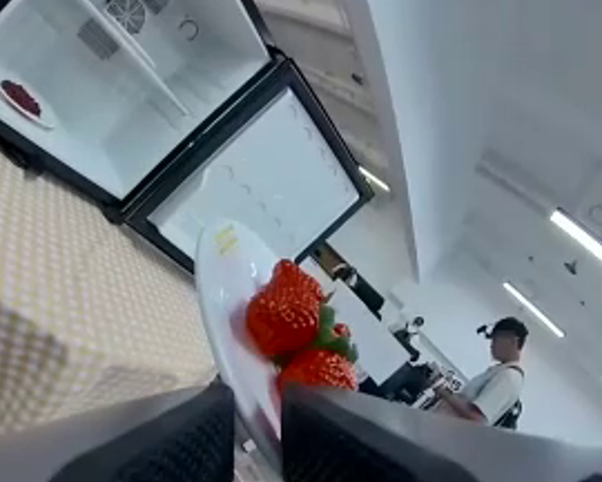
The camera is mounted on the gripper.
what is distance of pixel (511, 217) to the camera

4.37 meters

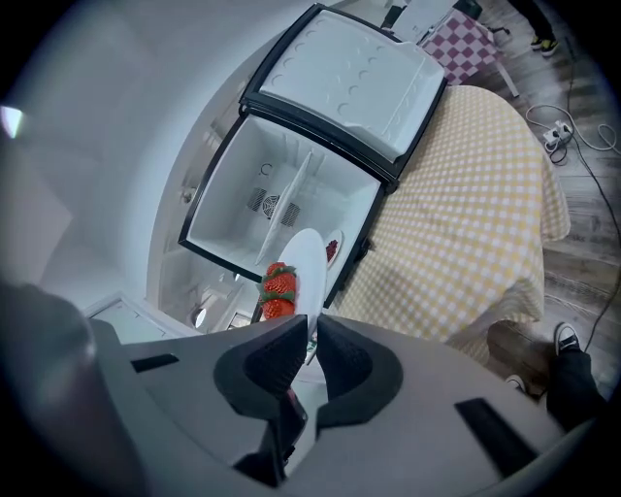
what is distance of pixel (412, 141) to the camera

0.27 meters

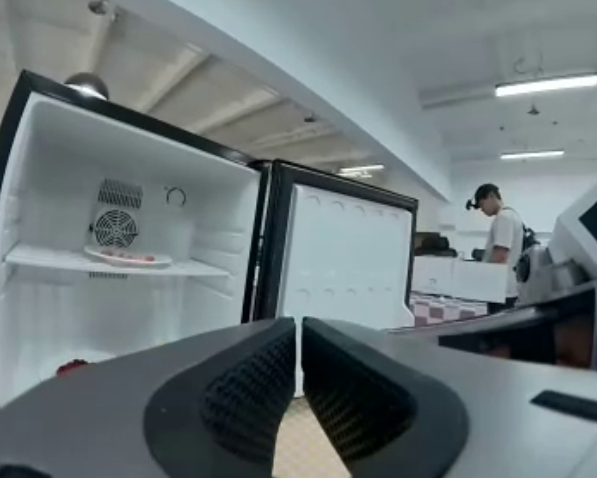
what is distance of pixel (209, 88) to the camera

3.67 meters

